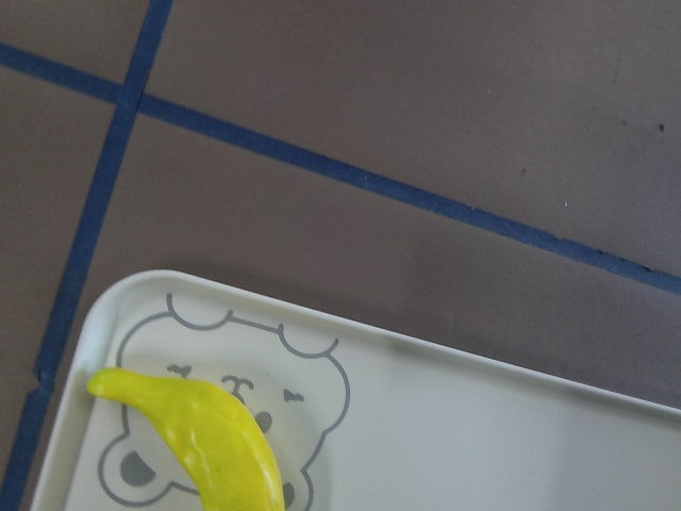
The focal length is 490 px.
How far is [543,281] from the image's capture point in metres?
0.277

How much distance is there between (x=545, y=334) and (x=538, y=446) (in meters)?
0.061

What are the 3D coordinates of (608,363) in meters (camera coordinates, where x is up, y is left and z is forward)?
(-0.061, -0.154, 0.285)

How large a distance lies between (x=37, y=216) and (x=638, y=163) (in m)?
0.323

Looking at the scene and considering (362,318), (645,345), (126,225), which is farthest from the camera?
(645,345)

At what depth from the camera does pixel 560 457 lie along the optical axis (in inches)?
10.82

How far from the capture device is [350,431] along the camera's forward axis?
252 mm

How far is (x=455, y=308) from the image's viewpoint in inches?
10.49

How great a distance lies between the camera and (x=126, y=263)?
0.234 m

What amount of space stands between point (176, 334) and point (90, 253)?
54 millimetres

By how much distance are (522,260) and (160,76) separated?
211mm

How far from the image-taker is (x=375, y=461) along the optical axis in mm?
254

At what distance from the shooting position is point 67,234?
0.229 metres

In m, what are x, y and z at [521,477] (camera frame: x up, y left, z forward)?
(-0.120, -0.099, 0.270)

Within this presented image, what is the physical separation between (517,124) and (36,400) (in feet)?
0.918

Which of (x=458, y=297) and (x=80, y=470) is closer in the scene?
(x=80, y=470)

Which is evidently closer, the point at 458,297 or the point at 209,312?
the point at 209,312

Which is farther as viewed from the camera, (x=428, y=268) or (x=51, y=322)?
(x=428, y=268)

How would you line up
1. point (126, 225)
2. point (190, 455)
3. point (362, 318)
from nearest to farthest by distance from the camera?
point (190, 455) < point (126, 225) < point (362, 318)

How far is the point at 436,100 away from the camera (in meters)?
0.266

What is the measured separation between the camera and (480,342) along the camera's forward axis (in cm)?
26.9

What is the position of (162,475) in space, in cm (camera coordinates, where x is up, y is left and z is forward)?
(-10.3, 8.5, 23.4)

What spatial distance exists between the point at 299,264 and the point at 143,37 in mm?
132
